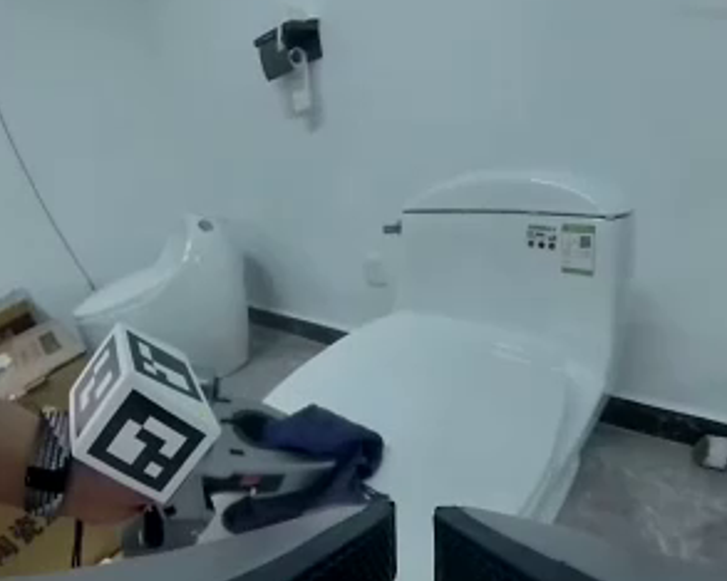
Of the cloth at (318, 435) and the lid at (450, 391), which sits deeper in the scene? The lid.
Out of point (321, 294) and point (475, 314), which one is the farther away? Point (321, 294).
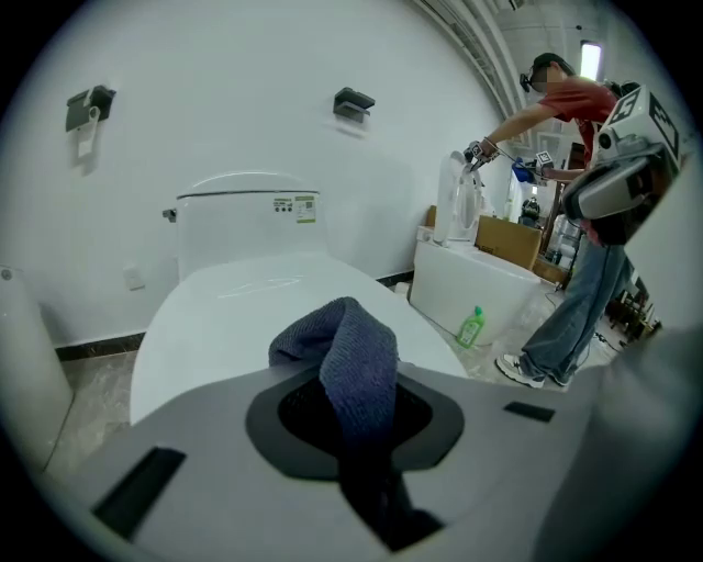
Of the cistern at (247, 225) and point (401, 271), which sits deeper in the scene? Point (401, 271).
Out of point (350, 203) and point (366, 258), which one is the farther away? Point (366, 258).
